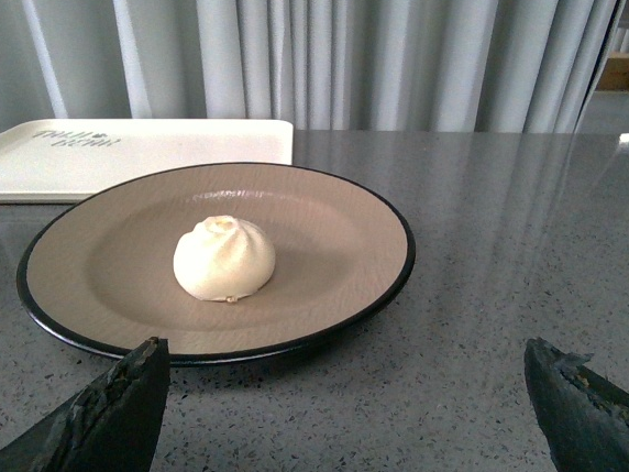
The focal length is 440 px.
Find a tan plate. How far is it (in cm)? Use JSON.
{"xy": [97, 283], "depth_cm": 25.1}
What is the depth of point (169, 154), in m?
0.545
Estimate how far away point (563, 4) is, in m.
0.561
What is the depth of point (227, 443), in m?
0.194
